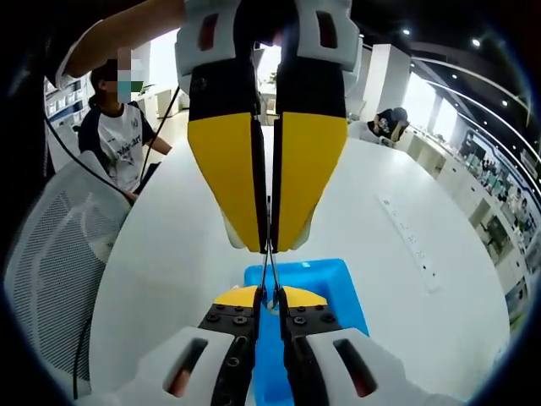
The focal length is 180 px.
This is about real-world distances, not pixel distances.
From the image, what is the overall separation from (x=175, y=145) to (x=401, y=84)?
459.9cm

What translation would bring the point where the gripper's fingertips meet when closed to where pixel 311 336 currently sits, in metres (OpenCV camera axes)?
(0.011, -0.011, -0.070)

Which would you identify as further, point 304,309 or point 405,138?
point 405,138

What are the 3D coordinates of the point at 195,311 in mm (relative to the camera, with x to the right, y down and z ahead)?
(-96, 131, 181)

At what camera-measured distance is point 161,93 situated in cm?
270.7

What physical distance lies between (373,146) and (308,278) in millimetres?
811

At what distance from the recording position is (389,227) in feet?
1.101

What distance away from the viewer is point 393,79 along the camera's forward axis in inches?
98.68

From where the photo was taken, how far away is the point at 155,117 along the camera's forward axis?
2841 mm

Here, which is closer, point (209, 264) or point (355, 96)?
point (209, 264)

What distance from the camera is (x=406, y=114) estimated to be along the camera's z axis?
1516 millimetres

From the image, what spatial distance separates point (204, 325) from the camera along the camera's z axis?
61mm

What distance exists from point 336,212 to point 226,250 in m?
0.229

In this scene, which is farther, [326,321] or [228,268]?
[228,268]

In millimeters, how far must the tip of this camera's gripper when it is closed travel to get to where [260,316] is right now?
98

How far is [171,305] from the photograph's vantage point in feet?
0.585

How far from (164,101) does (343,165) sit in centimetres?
410.6

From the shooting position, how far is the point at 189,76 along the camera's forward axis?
47 millimetres

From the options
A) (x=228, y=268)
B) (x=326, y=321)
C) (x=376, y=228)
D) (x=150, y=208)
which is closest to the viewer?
(x=326, y=321)

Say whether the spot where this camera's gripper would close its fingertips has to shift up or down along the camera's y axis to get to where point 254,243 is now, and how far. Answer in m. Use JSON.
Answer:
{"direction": "up", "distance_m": 0.049}

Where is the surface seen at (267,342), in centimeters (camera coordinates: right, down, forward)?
(-0.6, 15.6, 16.2)

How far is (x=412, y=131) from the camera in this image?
213.7 centimetres

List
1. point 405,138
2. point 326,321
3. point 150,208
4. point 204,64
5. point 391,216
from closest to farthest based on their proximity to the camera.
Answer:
point 204,64 → point 326,321 → point 150,208 → point 391,216 → point 405,138

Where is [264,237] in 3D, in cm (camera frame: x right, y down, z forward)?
(-0.3, 1.1, 6.4)

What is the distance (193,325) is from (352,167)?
57.0 cm

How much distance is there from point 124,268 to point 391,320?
41.7 centimetres

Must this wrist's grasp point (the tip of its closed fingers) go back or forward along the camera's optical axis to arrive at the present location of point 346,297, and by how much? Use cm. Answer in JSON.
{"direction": "forward", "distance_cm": 6.0}
